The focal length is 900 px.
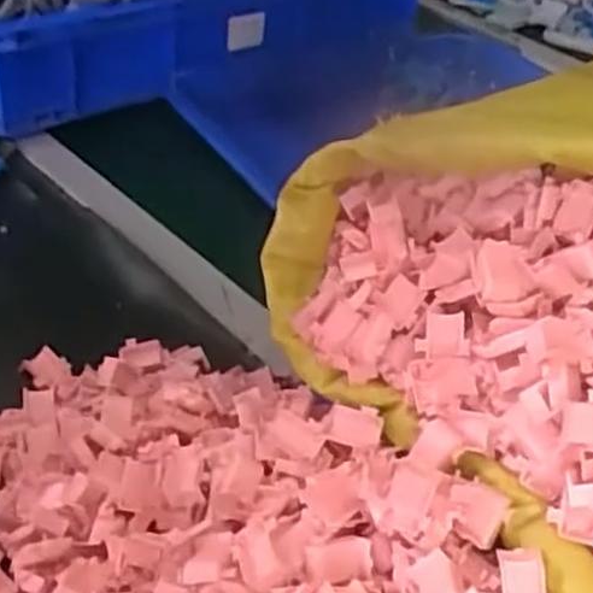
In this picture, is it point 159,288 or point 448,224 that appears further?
point 159,288

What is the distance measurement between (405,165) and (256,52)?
0.610 metres

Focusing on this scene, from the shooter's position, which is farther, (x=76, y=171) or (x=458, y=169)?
(x=76, y=171)

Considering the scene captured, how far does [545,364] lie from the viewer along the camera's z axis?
450 mm

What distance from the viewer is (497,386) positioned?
1.559ft

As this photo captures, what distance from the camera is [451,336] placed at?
49.3cm

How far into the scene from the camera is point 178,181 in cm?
88.6

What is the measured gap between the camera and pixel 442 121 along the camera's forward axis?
0.521 metres

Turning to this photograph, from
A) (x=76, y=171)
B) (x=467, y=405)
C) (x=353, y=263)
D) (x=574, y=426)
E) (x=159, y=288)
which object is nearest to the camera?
(x=574, y=426)

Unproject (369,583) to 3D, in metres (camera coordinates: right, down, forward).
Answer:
(0.036, 0.142, 0.453)

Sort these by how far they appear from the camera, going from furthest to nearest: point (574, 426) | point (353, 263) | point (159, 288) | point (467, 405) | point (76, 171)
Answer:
point (76, 171), point (159, 288), point (353, 263), point (467, 405), point (574, 426)

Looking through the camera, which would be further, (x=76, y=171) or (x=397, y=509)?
(x=76, y=171)

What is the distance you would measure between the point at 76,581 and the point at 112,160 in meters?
0.505

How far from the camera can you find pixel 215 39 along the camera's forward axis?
1.041 m

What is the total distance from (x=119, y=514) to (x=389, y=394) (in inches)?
6.64

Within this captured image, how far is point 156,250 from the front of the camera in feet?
2.619

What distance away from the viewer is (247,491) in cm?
50.2

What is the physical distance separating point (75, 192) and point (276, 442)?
0.447 meters

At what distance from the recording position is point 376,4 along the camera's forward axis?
124.3cm

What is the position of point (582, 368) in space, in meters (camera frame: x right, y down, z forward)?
(0.142, 0.035, 0.447)

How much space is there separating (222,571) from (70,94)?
1.883ft

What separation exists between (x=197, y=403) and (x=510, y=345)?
0.662 feet

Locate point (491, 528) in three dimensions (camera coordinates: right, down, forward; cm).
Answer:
(9.8, 11.6, 45.6)
